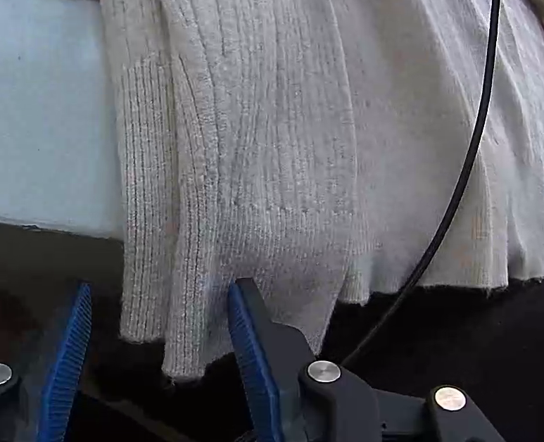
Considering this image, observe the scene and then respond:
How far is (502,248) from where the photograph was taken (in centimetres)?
17.3

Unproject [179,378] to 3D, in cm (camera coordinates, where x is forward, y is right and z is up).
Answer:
(10.5, -2.2, -4.1)

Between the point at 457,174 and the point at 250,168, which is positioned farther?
the point at 457,174

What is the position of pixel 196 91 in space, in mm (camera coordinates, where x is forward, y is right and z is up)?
(101, -18, 32)

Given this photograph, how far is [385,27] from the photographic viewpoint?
15.9 centimetres

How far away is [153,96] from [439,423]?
98mm

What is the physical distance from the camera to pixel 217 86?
0.104 meters

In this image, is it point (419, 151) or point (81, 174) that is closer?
point (81, 174)

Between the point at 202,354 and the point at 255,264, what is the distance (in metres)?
0.027

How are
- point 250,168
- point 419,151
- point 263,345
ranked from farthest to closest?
point 419,151
point 250,168
point 263,345

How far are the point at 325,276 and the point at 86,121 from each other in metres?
0.080

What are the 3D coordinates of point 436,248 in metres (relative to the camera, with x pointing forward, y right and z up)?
(0.154, 0.062, -0.011)

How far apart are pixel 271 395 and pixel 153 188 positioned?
0.057m

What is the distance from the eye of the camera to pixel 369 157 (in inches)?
5.85

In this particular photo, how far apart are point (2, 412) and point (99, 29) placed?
10.1cm

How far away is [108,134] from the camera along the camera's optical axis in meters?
0.104

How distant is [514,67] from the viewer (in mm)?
241

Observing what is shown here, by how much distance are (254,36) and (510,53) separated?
8.70 inches

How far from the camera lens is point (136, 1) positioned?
0.334ft

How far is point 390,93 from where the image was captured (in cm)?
15.9

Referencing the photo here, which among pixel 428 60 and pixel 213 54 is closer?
pixel 213 54

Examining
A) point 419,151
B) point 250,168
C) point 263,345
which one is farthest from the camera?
point 419,151

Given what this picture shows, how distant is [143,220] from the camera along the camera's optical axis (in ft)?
0.333
